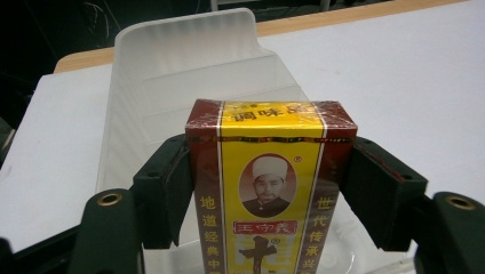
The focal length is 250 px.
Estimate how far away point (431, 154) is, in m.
0.230
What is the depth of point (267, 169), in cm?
8.5
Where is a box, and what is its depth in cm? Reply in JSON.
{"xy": [270, 147], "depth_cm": 8.2}
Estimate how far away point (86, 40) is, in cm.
123.3
